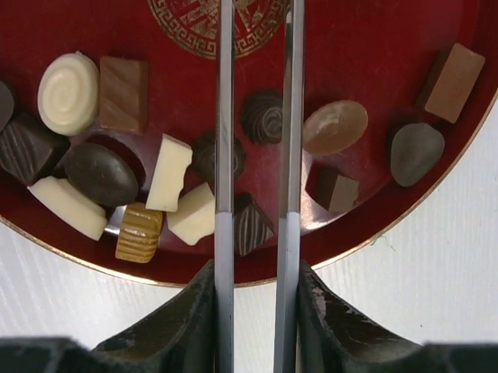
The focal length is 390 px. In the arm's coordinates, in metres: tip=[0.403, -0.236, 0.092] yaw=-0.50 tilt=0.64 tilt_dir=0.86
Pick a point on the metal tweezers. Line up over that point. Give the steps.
Metal tweezers: pixel (289, 229)
Where the gripper would land: (241, 224)
Gap right in the picture ≈ 0.005 m
Gap up in the picture ≈ 0.023 m
Picture right, in the arm's axes = (cos(yaw), sin(yaw)) = (cos(-0.50), sin(-0.50)) = (0.878, -0.479)
Picture up, in the arm's axes = (-sin(yaw), cos(yaw)) = (0.479, 0.878)
Move = gap right * picture right + gap up * picture up = 0.005 * (0.878, -0.479) + 0.023 * (0.479, 0.878) = (0.015, 0.018) m
Goal = tip + move = (0.403, -0.236) + (0.015, 0.018) = (0.418, -0.218) m
Length of the move = sqrt(0.015^2 + 0.018^2) = 0.023 m
Lined up already (within 0.02 m)? 0.023 >= 0.02, so no
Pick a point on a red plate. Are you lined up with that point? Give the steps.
Red plate: pixel (374, 40)
Where the gripper would land: (241, 224)
Gap right in the picture ≈ 0.074 m
Gap up in the picture ≈ 0.094 m
Picture right, in the arm's axes = (cos(yaw), sin(yaw)) = (cos(-0.50), sin(-0.50)) = (0.878, -0.479)
Picture up, in the arm's axes = (-sin(yaw), cos(yaw)) = (0.479, 0.878)
Move = gap right * picture right + gap up * picture up = 0.074 * (0.878, -0.479) + 0.094 * (0.479, 0.878) = (0.110, 0.047) m
Goal = tip + move = (0.403, -0.236) + (0.110, 0.047) = (0.513, -0.189) m
Length of the move = sqrt(0.110^2 + 0.047^2) = 0.120 m
Lined up (within 0.02 m)? 0.120 >= 0.02, so no
